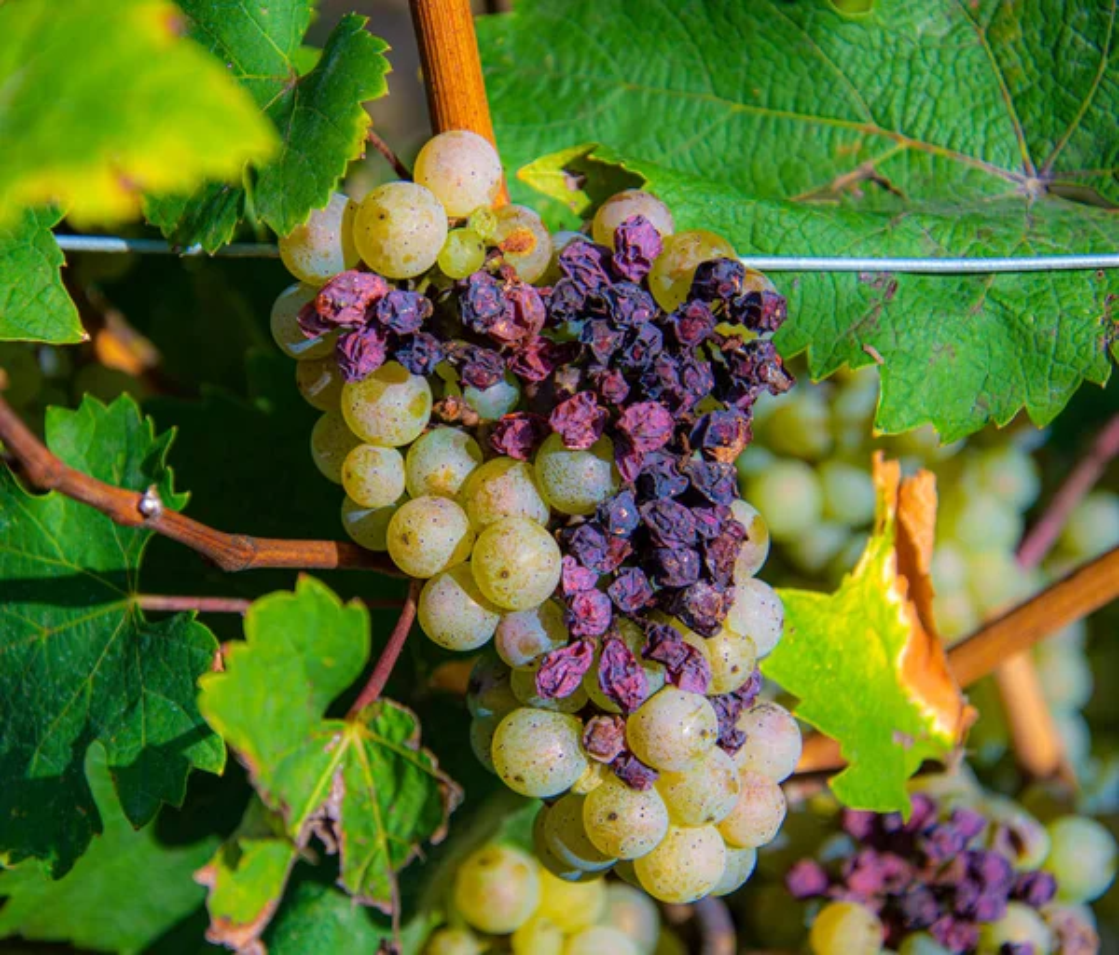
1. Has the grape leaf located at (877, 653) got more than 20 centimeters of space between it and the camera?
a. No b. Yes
b
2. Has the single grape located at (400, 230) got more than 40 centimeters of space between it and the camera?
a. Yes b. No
b
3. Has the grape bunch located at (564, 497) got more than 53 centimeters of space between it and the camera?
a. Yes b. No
b
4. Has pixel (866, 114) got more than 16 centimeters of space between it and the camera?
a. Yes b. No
a
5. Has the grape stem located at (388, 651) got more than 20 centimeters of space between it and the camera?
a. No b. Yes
b
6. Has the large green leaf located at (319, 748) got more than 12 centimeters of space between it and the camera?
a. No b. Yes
b
